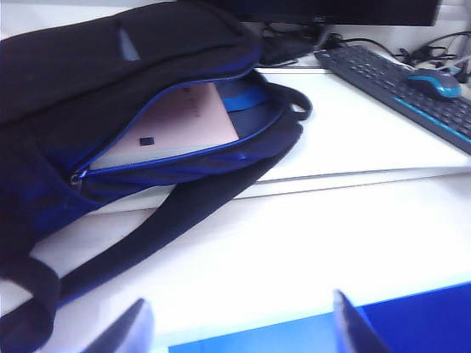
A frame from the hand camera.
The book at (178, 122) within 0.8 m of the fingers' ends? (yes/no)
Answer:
yes
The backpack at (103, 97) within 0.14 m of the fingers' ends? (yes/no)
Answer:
no
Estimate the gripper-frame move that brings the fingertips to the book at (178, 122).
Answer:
left 0.117 m, down 0.121 m, forward 0.364 m
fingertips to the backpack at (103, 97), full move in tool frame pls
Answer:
left 0.158 m, down 0.054 m, forward 0.275 m
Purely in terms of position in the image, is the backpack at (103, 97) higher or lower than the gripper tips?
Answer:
higher
